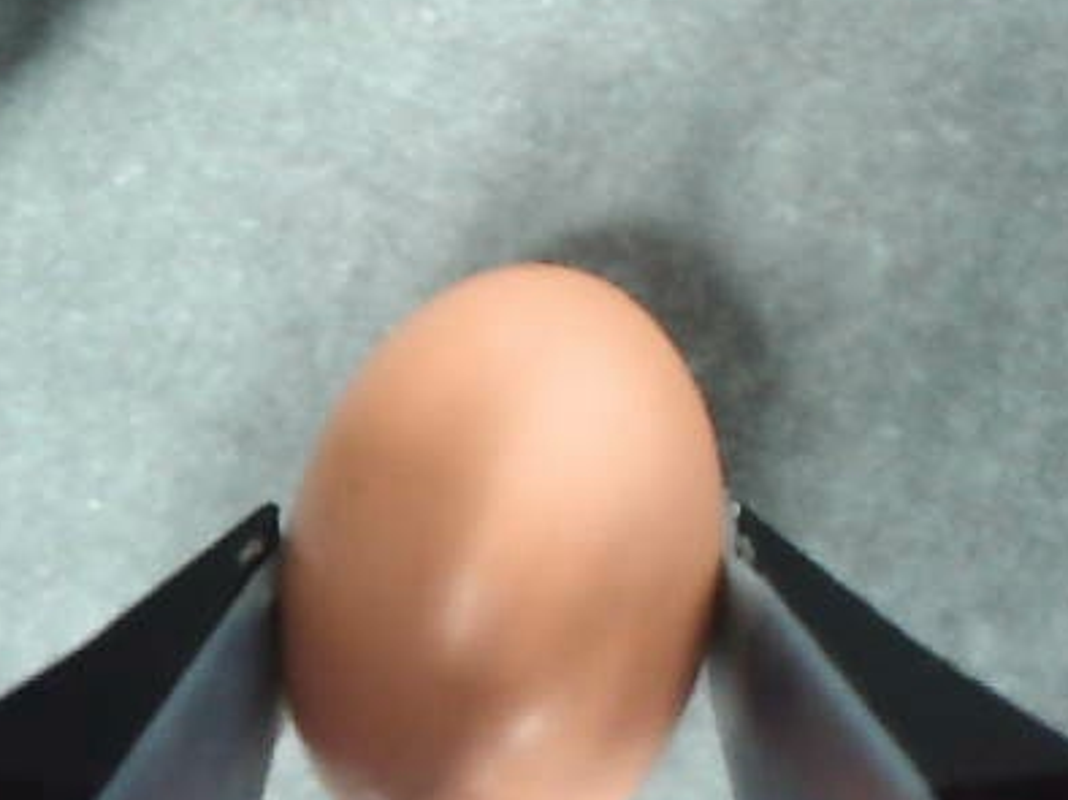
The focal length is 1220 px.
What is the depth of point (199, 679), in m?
0.096
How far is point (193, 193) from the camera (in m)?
0.150
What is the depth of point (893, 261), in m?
0.143
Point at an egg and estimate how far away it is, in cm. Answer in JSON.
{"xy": [497, 581], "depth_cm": 10.0}
